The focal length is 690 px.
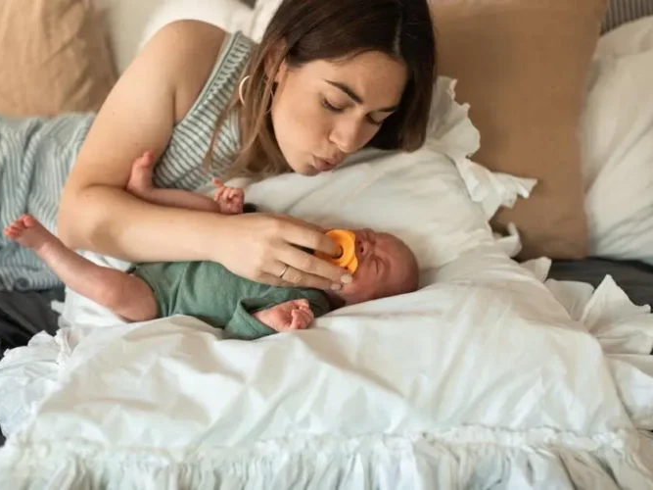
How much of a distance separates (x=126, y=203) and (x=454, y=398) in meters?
0.59

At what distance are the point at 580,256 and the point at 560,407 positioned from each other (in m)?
0.54

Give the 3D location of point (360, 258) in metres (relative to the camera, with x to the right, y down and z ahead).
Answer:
(0.05, 0.02, 1.10)

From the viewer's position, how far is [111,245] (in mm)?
1131

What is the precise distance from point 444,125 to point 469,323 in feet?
1.66

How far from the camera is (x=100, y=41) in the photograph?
5.27 ft

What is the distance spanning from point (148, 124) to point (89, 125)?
26 cm

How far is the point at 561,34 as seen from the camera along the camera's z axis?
4.37 ft

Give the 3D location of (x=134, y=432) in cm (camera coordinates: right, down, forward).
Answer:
(-23, 22, 83)

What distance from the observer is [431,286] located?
3.48 feet

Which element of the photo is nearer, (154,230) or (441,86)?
(154,230)

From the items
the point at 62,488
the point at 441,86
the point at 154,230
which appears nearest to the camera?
the point at 62,488

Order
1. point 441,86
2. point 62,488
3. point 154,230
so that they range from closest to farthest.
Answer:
point 62,488 → point 154,230 → point 441,86

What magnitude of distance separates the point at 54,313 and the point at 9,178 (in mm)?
279

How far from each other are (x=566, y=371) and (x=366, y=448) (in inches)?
11.2

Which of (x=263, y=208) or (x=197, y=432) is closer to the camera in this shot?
(x=197, y=432)

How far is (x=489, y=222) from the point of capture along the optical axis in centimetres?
136

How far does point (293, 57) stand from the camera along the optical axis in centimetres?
107

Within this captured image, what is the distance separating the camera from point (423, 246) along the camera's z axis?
1216mm

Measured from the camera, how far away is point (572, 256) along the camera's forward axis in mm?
1374

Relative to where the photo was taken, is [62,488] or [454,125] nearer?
[62,488]

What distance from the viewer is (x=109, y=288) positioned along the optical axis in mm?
1048

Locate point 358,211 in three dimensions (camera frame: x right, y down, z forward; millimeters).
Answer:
(57, -60, 1234)
